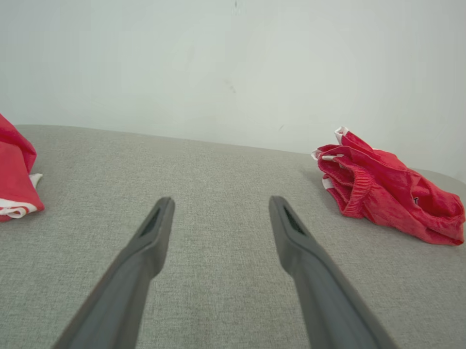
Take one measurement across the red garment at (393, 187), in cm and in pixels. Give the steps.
True size ≈ 7.5 cm
Edges: (374, 223), (405, 166)
Size in the image = sqrt((405 - 374)^2 + (223 - 166)^2) = 65 px
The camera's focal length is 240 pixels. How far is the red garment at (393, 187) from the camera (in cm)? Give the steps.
Depth = focal length * true size / size in the image = 240 * 7.5 / 65 = 27.7 cm
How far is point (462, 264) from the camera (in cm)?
26.2
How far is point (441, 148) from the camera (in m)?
0.746
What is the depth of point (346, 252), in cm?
24.6
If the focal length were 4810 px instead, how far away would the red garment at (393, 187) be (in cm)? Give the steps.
Depth = focal length * true size / size in the image = 4810 * 7.5 / 65 = 555.0 cm
